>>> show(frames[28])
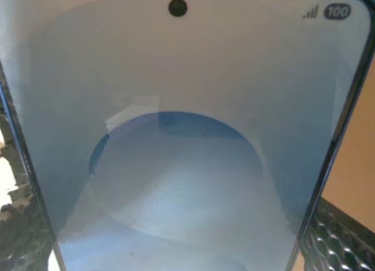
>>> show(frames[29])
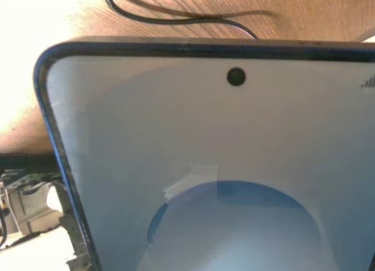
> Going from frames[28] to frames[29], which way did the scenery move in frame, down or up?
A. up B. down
B. down
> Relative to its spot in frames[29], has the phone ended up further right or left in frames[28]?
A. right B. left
B. left
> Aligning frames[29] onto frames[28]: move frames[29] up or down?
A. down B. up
B. up
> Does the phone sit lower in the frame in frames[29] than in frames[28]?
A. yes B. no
A. yes
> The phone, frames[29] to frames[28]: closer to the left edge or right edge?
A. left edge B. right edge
A. left edge
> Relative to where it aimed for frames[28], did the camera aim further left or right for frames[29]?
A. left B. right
A. left
